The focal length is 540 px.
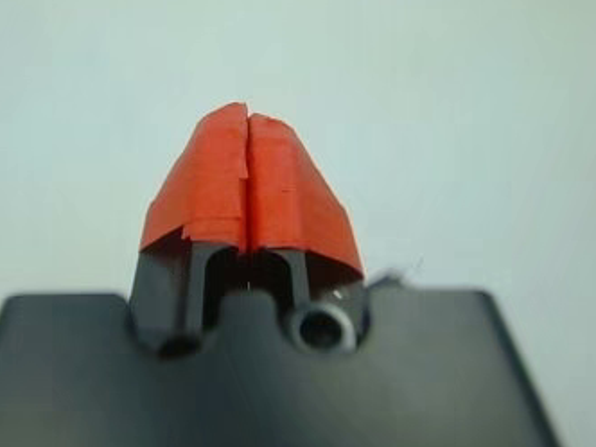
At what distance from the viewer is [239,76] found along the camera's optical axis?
31.3cm

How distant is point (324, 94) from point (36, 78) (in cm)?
16.1

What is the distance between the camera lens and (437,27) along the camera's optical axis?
0.43 meters

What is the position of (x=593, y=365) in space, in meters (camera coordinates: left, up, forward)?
(-0.112, -0.053, 0.222)

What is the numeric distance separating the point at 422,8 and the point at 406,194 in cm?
25.4

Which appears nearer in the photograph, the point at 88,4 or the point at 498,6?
the point at 88,4

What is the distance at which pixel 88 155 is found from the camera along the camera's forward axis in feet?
0.77

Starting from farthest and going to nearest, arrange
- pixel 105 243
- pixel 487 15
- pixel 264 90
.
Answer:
pixel 487 15, pixel 264 90, pixel 105 243

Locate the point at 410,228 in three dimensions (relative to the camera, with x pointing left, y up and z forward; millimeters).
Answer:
(-50, -2, 252)

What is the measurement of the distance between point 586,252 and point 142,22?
283mm

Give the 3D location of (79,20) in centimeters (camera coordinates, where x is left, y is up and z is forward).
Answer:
(13.6, 12.7, 31.8)

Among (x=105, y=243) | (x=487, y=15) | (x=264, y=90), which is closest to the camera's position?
(x=105, y=243)

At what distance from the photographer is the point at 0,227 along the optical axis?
19.7 cm

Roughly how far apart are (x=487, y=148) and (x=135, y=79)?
0.20 metres

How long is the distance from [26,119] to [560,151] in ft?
0.97

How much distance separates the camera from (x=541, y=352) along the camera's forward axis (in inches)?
8.69

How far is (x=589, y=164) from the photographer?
32.8 centimetres

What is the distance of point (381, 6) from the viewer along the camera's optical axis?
0.44m

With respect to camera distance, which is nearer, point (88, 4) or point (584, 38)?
point (88, 4)

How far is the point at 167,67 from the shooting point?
0.991 feet

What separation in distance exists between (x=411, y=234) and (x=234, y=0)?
240mm

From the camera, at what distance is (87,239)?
204 mm

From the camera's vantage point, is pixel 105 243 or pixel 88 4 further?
pixel 88 4
